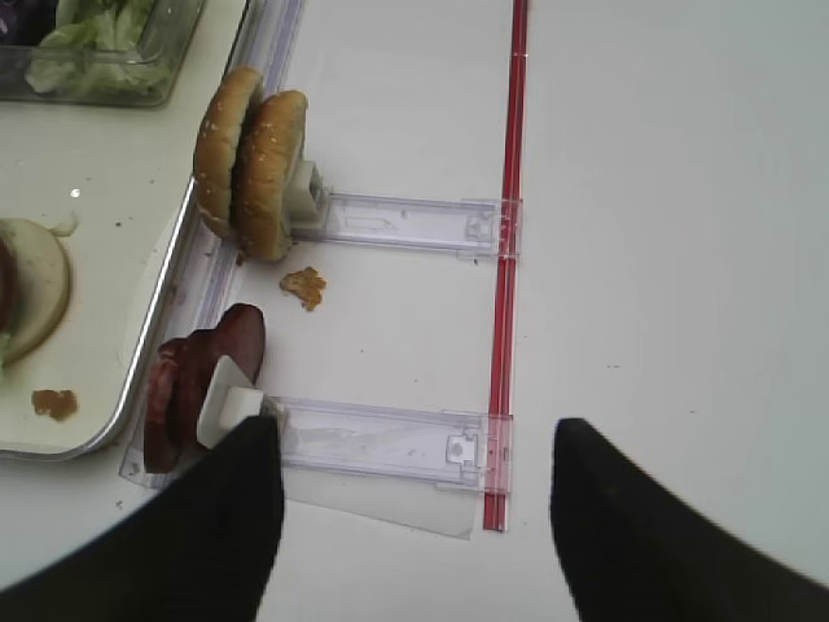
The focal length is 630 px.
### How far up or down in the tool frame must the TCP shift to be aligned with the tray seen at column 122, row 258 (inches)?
1.7in down

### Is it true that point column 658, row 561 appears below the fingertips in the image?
yes

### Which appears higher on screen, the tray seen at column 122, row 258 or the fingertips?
the tray seen at column 122, row 258

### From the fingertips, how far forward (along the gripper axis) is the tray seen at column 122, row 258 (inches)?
approx. 9.9in

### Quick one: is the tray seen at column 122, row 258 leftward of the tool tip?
yes

